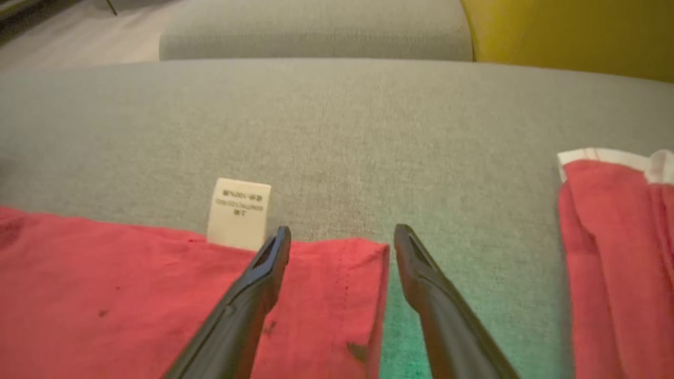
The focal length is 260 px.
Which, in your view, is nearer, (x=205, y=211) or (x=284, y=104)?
(x=205, y=211)

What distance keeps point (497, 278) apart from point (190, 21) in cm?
63.7

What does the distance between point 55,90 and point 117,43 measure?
1.53m

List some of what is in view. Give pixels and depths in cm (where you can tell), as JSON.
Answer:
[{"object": "red hem", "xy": [364, 251]}, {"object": "white label", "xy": [239, 213], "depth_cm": 14.5}]

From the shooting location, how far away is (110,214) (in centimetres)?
16.7

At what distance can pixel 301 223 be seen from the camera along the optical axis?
0.512 ft

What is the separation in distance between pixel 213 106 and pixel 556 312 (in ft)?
0.94

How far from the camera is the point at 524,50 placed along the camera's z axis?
0.35 m

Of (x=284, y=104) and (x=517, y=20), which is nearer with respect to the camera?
(x=284, y=104)

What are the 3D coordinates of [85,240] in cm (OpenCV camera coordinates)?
(-14.9, 3.0, 15.0)

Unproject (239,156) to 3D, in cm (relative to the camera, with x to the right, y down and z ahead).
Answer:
(-7.2, -2.5, 19.5)

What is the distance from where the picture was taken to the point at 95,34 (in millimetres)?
1484

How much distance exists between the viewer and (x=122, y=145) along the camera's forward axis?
21.1 centimetres

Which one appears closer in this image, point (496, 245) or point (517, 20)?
point (496, 245)

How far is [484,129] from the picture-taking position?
210 mm

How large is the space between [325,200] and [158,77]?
0.882 feet

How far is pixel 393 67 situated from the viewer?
0.28m

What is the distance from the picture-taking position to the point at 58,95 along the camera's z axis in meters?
0.28
